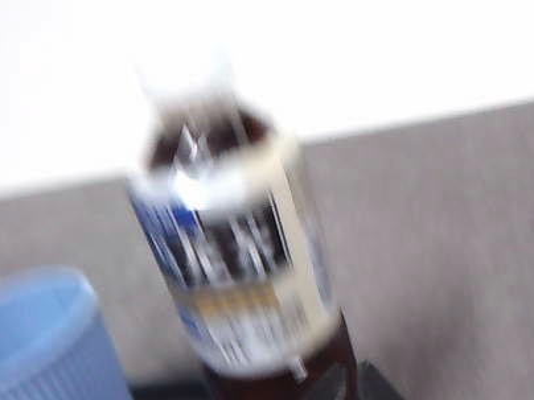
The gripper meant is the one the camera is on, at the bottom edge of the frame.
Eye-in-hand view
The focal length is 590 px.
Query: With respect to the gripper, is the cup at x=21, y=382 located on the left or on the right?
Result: That's left.
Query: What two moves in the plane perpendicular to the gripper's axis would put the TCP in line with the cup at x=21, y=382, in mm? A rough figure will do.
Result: Aligning the claw with the cup at x=21, y=382 in the end effector's frame takes 128 mm left and 64 mm down.
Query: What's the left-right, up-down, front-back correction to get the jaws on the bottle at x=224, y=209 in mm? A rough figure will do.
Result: 38 mm left, 17 mm up and 65 mm forward in the hand's frame.
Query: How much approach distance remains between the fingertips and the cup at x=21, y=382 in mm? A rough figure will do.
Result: 94 mm in the pointing direction.
